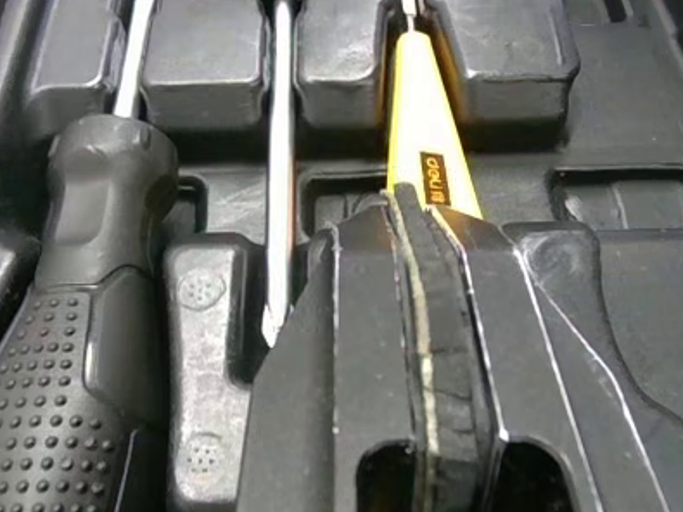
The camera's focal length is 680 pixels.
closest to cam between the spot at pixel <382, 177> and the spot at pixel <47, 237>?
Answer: The spot at pixel <47, 237> is nearer the lens.
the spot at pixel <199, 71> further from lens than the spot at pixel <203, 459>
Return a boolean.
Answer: True
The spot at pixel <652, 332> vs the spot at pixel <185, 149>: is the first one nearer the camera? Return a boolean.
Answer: True
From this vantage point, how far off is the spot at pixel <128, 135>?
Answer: Maybe 11.4 cm.
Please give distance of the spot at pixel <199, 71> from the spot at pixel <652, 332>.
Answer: Around 9.2 cm.
